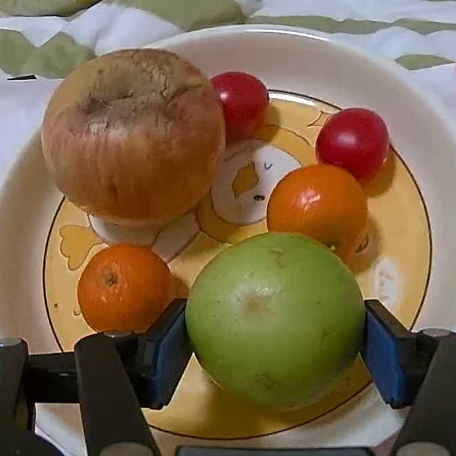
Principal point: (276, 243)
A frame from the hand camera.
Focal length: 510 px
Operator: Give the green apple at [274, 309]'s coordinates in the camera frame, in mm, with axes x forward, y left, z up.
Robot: (116, -1, -27)
